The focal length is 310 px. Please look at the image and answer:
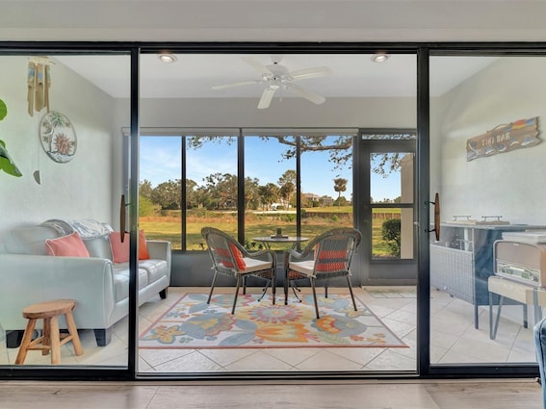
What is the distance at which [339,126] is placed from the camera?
4579mm

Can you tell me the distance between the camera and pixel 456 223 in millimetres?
2335

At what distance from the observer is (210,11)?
205cm

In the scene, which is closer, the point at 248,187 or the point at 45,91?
the point at 45,91

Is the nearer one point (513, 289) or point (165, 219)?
point (513, 289)

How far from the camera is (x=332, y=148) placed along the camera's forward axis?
4.74 meters

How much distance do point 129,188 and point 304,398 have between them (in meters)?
1.77

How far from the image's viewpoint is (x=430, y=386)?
6.40ft

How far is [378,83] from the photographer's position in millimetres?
3984

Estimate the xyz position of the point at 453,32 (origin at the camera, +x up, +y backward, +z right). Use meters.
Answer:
(1.14, -2.01, 1.19)

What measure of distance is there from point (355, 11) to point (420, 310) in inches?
81.0

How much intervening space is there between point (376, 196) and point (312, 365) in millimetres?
2974

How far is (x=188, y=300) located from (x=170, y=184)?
5.97ft

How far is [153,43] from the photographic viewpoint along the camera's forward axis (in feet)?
6.83

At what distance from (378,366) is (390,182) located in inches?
117

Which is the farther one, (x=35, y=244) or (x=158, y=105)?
(x=158, y=105)

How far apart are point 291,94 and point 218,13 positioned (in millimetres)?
2518

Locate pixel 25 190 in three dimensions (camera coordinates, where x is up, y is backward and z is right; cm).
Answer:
(10, -224, -179)

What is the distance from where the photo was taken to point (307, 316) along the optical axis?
326cm

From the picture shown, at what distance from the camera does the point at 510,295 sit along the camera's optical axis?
2.18m

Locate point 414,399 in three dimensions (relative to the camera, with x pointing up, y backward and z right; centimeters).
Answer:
(-116, -181, 84)
